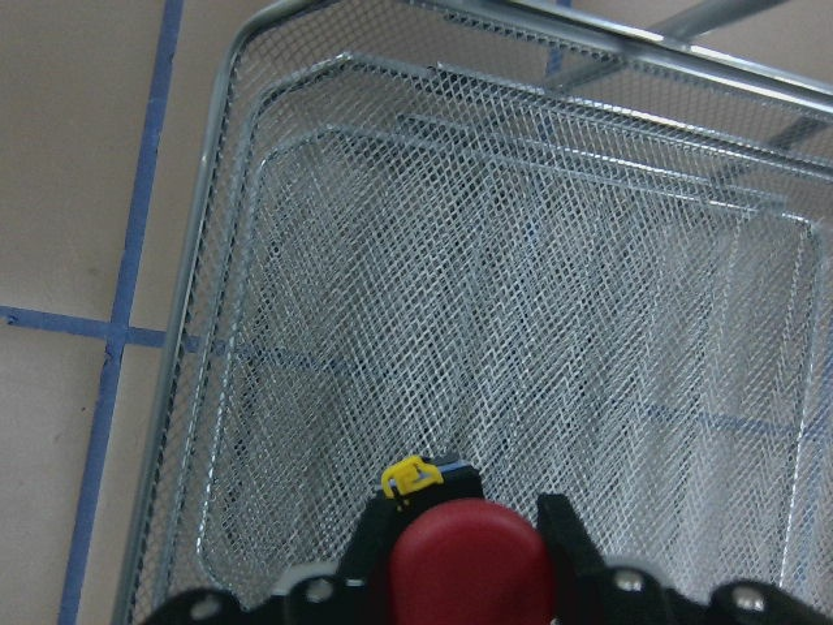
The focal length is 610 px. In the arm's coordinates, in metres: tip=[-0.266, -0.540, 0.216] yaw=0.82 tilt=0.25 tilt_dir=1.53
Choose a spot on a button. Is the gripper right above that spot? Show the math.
Button: pixel (470, 568)
Spot straight below the gripper: (464, 531)
Gap right in the picture ≈ -0.007 m
Gap up in the picture ≈ 0.002 m
Picture right, in the arm's axes = (cos(yaw), sin(yaw)) = (cos(0.82), sin(0.82)) = (0.682, 0.731)
Picture up, in the arm's axes = (-sin(yaw), cos(yaw)) = (-0.731, 0.682)
Move = gap right · picture right + gap up · picture up = -0.007 · (0.682, 0.731) + 0.002 · (-0.731, 0.682) = (-0.006, -0.004) m
Goal = tip + move = (-0.266, -0.540) + (-0.006, -0.004) = (-0.272, -0.544) m
Distance to move = √((-0.006)² + (-0.004)²) = 0.007 m
Lined up (within 0.02 m)? 0.007 < 0.02, so yes
